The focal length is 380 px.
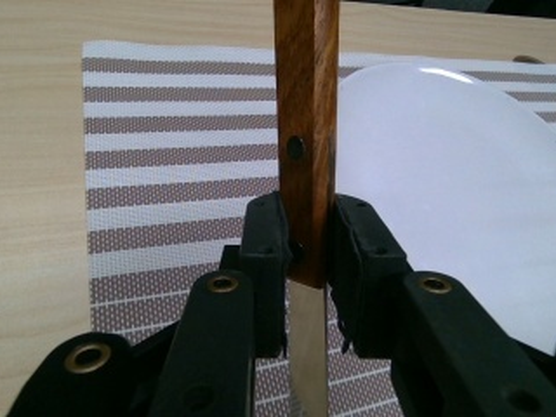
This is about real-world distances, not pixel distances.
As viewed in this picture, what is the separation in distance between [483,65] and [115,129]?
298 millimetres

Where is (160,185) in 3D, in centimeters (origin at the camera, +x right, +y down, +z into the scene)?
(-5.9, -1.2, 19.1)

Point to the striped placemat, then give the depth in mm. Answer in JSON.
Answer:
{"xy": [169, 131], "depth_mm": 208}

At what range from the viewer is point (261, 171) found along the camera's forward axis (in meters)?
0.209

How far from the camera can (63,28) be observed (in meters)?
0.227

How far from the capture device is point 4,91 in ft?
0.642

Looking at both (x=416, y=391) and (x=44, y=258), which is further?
(x=44, y=258)

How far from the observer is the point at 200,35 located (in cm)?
25.3

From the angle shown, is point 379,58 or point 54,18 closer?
point 54,18

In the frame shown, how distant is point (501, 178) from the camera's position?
24.6cm

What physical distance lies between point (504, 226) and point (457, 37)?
0.196m

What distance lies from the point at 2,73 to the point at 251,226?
197 mm

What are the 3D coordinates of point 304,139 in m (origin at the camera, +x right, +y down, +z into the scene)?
(0.006, -0.016, 0.090)

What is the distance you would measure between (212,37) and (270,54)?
4.0cm

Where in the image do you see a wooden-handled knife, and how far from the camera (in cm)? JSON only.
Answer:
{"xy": [306, 131], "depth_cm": 8.9}

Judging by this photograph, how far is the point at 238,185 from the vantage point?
20.1cm

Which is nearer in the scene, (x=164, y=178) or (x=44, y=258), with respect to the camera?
(x=44, y=258)

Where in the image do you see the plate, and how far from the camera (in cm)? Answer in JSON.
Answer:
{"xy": [482, 200], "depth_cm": 23.3}

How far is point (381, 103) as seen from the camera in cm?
24.8

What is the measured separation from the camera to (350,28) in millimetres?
298
